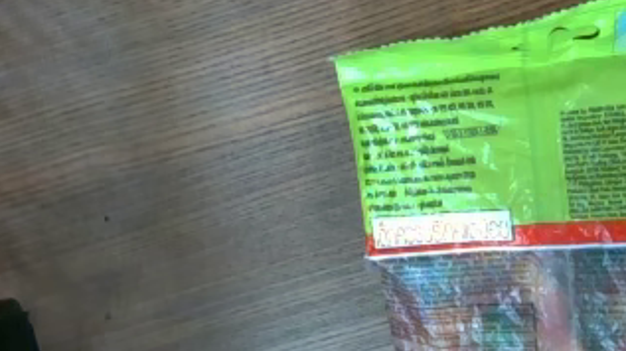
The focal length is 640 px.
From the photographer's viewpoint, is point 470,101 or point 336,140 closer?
point 470,101

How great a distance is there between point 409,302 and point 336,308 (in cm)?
4.4

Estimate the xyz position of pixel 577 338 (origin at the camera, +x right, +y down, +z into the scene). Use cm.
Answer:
(9.4, 5.7, 22.7)

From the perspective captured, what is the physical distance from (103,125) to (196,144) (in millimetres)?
41

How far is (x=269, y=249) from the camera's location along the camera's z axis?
27.4cm

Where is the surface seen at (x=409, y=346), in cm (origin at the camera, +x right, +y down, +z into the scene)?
(3.6, 6.3, 24.3)

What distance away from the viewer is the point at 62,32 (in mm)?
271

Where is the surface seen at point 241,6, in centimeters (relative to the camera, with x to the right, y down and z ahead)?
(-2.8, -6.7, 25.3)

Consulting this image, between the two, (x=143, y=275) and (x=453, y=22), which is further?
(x=143, y=275)

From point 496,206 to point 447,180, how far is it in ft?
0.063

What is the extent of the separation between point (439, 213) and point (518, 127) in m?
0.041

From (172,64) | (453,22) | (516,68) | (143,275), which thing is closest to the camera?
(516,68)

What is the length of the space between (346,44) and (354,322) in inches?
4.54

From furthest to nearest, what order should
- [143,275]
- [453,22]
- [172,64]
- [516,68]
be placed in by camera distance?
[143,275], [172,64], [453,22], [516,68]

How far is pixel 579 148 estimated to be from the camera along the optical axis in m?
0.212

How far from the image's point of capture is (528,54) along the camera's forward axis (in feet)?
0.690

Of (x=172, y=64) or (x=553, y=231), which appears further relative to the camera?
(x=172, y=64)

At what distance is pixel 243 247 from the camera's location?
27.6 cm

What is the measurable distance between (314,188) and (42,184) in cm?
12.0

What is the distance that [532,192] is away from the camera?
218 mm

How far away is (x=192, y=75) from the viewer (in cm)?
26.4

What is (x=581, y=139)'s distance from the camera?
21.1cm

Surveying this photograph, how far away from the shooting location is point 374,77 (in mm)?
225
